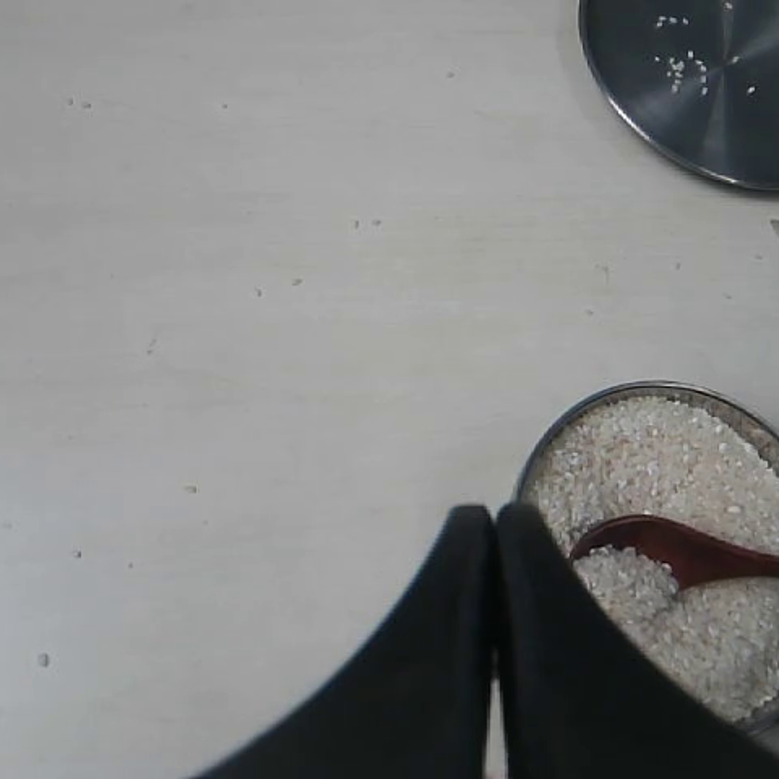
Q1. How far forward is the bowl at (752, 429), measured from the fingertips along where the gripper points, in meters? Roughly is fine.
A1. The fingertips would draw level with the bowl at (752, 429) after a forward move of 0.22 meters.

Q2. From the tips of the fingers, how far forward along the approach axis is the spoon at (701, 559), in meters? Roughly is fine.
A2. The forward distance from the fingertips along the gripper's pointing direction to the spoon at (701, 559) is 0.18 meters.

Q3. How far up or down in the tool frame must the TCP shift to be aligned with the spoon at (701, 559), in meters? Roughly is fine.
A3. The up/down move of the end effector in its own frame that lines it up with the spoon at (701, 559) is 0.12 meters down.

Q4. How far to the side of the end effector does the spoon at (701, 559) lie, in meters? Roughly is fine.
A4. The left-right offset of the spoon at (701, 559) with respect to the end effector is 0.09 meters right.

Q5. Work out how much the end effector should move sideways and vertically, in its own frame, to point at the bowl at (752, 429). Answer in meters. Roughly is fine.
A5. The sideways and vertical offset from the gripper's axis to the bowl at (752, 429) is 0.12 meters right and 0.08 meters down.

